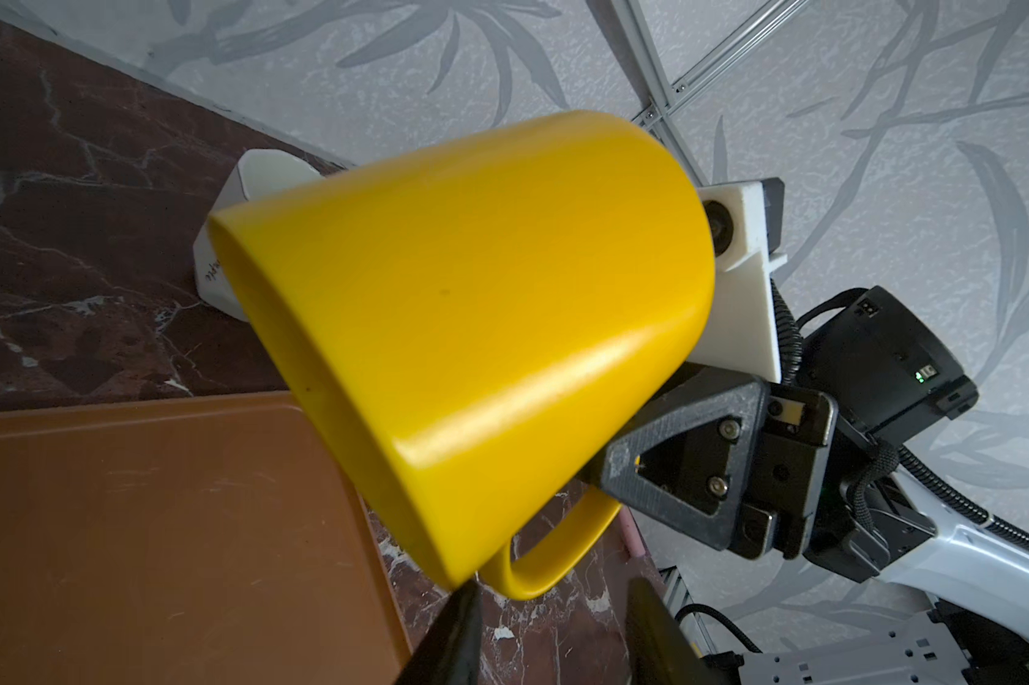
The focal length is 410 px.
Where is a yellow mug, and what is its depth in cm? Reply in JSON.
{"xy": [472, 288], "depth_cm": 6.5}
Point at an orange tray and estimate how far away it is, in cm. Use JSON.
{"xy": [183, 597], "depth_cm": 23.6}
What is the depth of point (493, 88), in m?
0.597
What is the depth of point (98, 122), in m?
0.319
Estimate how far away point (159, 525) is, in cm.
24.2
